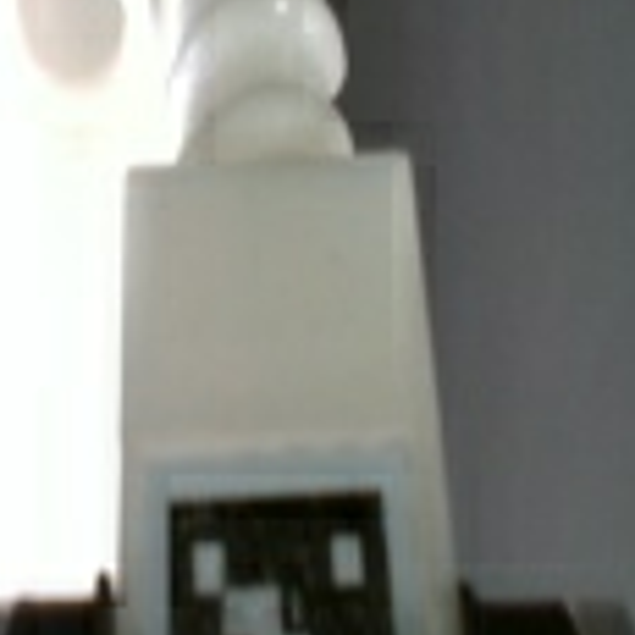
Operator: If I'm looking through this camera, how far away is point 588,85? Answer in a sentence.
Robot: From the lens, point 588,85 is about 0.211 metres away.
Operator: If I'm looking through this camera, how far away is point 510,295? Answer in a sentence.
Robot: From the lens, point 510,295 is about 0.222 metres away.
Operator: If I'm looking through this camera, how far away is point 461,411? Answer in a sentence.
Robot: From the lens, point 461,411 is about 0.228 metres away.
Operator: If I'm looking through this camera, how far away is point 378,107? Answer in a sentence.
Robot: From the lens, point 378,107 is about 0.202 metres away.
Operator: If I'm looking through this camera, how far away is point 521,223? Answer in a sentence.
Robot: From the lens, point 521,223 is about 0.217 metres away.
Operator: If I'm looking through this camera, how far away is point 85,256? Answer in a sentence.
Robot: From the lens, point 85,256 is about 0.191 metres away.
